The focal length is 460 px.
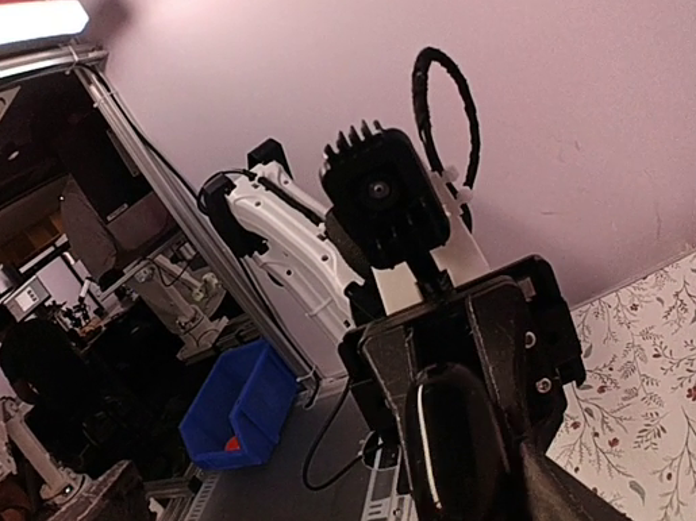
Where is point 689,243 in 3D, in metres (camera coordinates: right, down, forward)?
(0.560, -0.024, 0.612)

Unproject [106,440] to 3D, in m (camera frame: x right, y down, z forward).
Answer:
(-1.766, 1.346, 2.901)

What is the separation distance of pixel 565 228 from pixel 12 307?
11.778 feet

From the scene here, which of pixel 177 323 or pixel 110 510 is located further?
pixel 177 323

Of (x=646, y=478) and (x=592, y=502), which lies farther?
(x=646, y=478)

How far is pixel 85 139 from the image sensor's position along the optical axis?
76.9 centimetres

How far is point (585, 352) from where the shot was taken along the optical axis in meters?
0.543

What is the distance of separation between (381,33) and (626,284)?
0.500m

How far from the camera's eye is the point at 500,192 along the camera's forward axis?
0.647 m

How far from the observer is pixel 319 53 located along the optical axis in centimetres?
60.0

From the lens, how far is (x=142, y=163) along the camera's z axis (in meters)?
0.712

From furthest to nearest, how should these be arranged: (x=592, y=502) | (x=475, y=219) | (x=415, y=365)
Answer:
(x=475, y=219)
(x=415, y=365)
(x=592, y=502)

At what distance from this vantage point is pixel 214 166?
715 millimetres

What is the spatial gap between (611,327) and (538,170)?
243 mm

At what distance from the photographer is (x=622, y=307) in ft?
1.855

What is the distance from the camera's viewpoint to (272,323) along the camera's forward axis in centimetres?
81.9

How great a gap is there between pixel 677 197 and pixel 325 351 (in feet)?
2.163

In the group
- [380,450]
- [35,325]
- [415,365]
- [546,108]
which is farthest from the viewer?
[35,325]

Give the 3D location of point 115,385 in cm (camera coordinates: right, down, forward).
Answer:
(-177.8, 97.4, 315.4)

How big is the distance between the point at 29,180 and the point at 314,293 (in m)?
3.766

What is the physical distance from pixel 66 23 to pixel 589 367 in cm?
85.5

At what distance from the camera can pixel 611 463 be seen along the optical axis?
1.284 feet

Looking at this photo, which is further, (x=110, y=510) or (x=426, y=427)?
(x=426, y=427)
